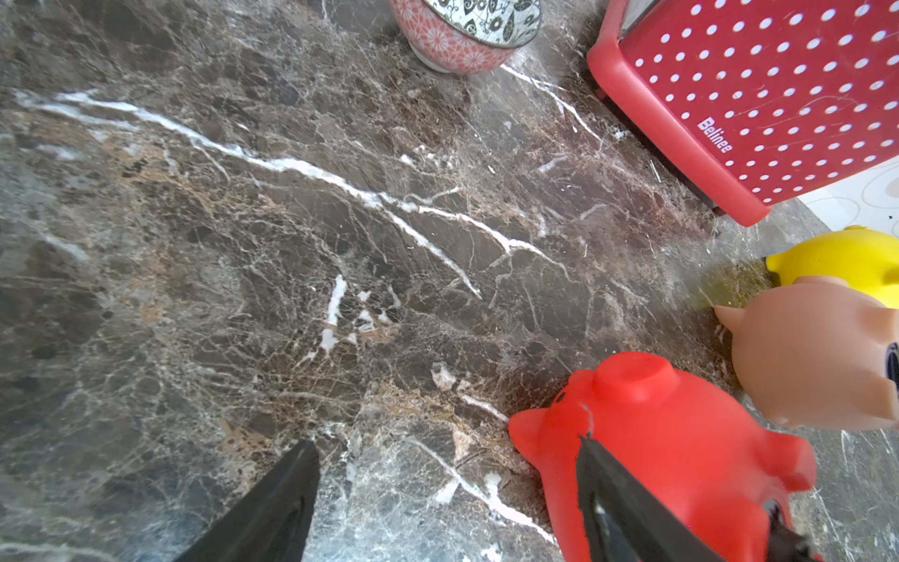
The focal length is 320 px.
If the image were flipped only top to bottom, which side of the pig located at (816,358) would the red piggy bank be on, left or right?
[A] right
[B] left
[B]
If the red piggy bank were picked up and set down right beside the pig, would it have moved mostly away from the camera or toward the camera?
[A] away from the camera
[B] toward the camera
[A]
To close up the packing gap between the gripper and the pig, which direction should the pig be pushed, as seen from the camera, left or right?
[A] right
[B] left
[B]
